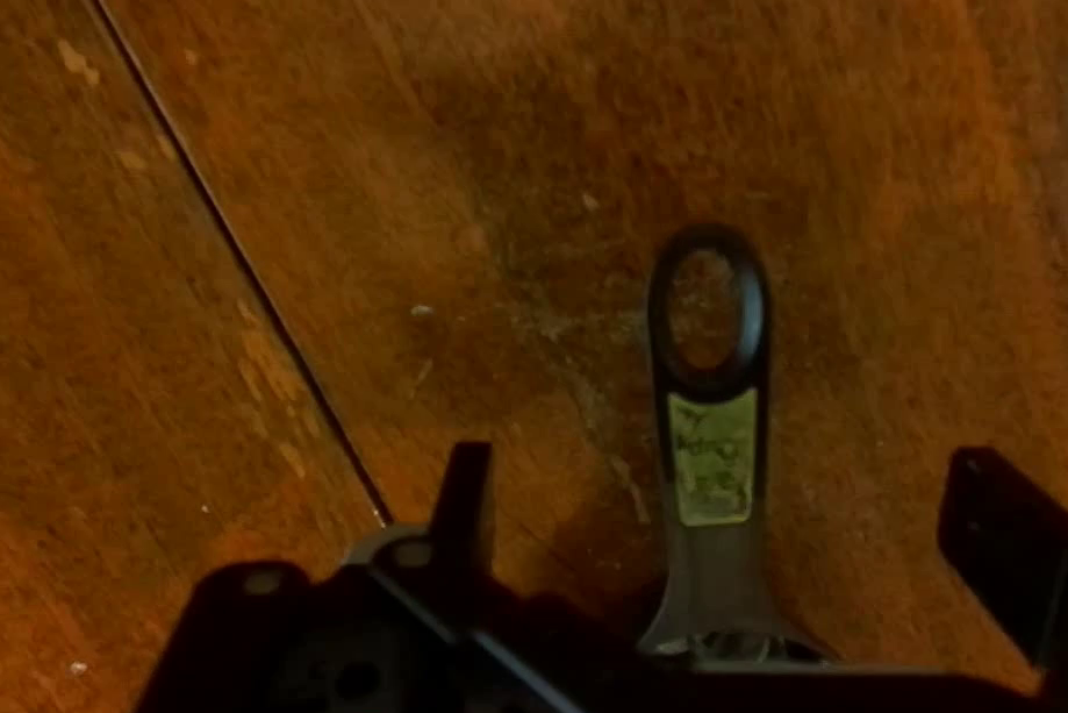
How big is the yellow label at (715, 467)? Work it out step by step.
Real size: about 2.4 cm
Edge pixels: (712, 404), (718, 523)
Apparent size = sqrt((718 - 712)^2 + (523 - 404)^2) = 119 px
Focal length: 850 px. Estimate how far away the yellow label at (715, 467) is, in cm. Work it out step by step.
Depth = focal length * real size / apparent size = 850 * 2.4 / 119 = 17.1 cm
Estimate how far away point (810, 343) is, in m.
0.196
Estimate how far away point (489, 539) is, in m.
0.147
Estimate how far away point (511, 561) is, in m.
0.209
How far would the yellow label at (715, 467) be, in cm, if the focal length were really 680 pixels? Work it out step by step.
Depth = focal length * real size / apparent size = 680 * 2.4 / 119 = 13.7 cm
